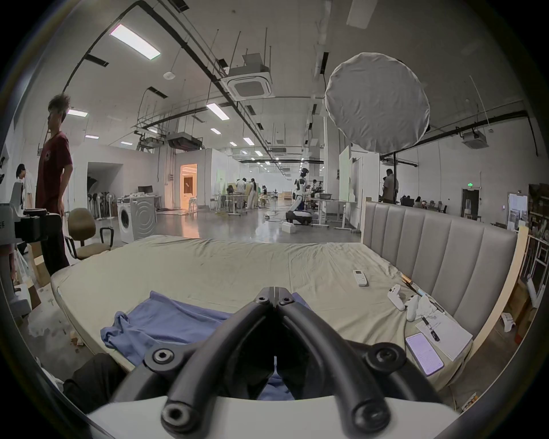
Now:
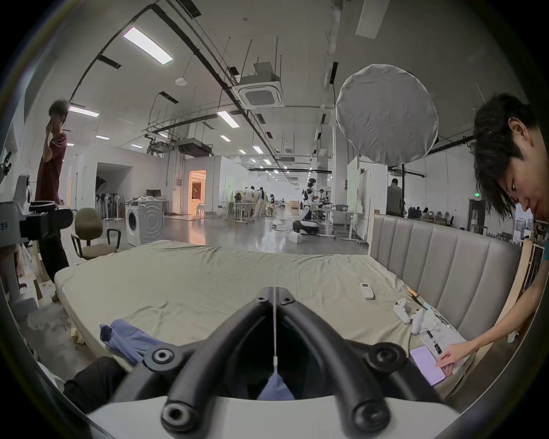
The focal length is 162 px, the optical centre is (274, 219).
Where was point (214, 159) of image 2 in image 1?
[204, 152]
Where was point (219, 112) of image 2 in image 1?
[208, 105]
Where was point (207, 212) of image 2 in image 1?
[199, 206]
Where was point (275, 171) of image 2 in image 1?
[267, 162]
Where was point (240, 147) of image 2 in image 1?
[231, 139]
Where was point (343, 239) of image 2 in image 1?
[337, 229]
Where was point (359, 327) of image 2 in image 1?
[353, 314]
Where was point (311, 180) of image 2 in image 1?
[304, 170]
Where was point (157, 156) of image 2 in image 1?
[147, 152]
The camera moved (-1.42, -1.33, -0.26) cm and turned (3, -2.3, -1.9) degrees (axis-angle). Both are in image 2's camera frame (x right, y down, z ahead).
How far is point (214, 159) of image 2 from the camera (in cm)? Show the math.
Match in image 1: (204, 152)
Lens distortion: too large to triangulate
Depth by eye ≈ 727.2 cm
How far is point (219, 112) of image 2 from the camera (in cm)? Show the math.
Match in image 1: (208, 105)
Lens distortion: too large to triangulate
Depth by eye ≈ 384.2 cm
